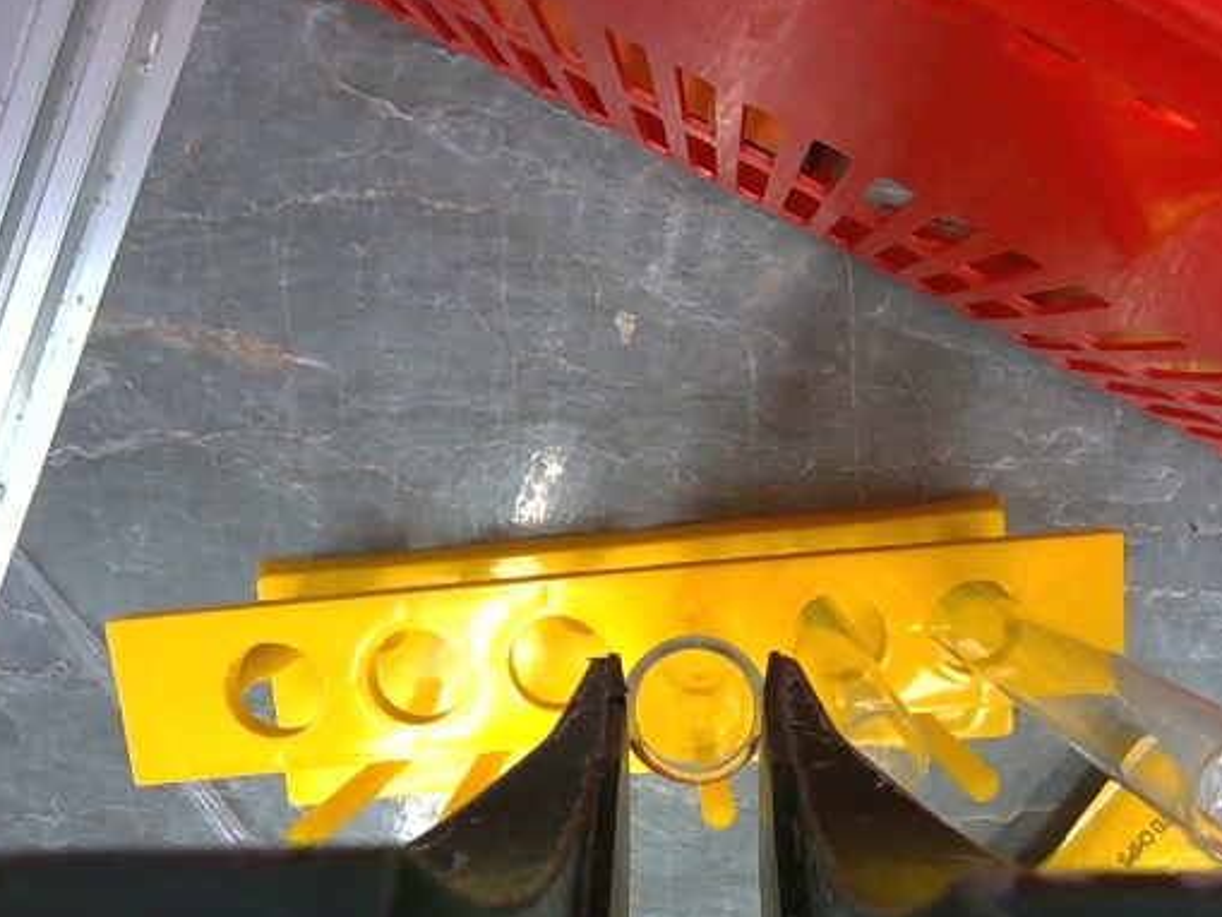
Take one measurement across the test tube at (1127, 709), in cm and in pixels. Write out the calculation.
Real size: about 1.6 cm
Endpoints: (1097, 767), (1147, 671)
Apparent size = sqrt((1147 - 1097)^2 + (767 - 671)^2) = 108 px
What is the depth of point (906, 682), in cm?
21.6
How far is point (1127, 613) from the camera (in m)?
0.311
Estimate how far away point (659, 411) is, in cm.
29.5
